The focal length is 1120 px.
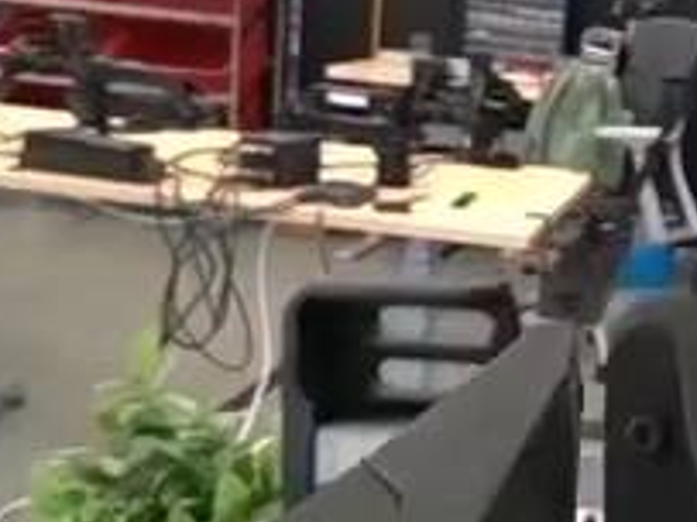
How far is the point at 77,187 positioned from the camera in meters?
2.254

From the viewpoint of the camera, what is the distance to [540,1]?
15.262 feet

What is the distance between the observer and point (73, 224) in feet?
16.020

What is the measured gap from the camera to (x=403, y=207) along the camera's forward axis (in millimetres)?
2163

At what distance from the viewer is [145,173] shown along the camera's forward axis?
7.399 ft

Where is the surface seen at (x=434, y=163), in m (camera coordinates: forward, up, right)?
(2.520, 0.219, 0.196)

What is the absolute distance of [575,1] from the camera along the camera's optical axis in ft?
15.242

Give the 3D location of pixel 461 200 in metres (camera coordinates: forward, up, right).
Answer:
(2.253, 0.120, 0.230)

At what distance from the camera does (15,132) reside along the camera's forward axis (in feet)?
8.437

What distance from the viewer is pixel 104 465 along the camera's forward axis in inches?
24.51

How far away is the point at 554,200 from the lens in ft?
7.553

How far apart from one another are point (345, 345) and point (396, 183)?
2.131 m

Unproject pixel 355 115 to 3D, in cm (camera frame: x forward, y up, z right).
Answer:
(243.6, 31.2, 2.3)
